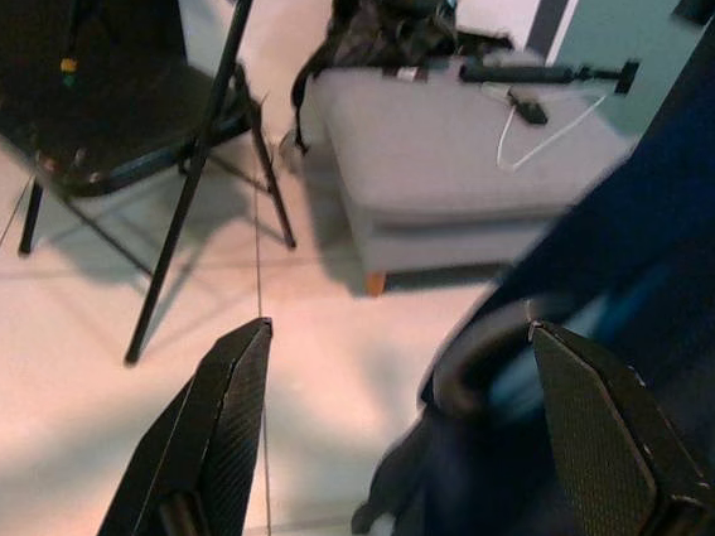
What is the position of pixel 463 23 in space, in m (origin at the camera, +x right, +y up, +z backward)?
(0.219, 0.507, -1.063)

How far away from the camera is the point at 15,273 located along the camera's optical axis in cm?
98.9

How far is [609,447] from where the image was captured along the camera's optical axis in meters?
0.079

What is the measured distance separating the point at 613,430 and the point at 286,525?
2.484 ft

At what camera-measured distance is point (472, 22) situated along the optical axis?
106.4cm

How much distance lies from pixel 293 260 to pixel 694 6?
2.843 feet

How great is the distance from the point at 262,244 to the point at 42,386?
471mm

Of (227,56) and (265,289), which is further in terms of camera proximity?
(265,289)

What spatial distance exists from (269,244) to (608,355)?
101.3 centimetres

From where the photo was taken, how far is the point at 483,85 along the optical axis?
948 mm

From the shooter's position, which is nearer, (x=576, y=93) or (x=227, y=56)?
(x=227, y=56)

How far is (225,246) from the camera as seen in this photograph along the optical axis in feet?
3.485

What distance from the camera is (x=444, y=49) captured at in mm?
947

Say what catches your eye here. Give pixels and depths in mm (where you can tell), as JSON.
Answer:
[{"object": "white wire hanger", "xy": [552, 133]}, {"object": "grey ottoman", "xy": [453, 150], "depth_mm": 819}, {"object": "black folding chair", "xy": [114, 114]}]

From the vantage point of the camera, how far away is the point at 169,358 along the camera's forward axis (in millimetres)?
887

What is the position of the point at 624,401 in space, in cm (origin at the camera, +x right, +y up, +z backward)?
(4.1, -2.1, -7.9)

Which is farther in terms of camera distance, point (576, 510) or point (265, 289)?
point (265, 289)

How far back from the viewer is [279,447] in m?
0.805
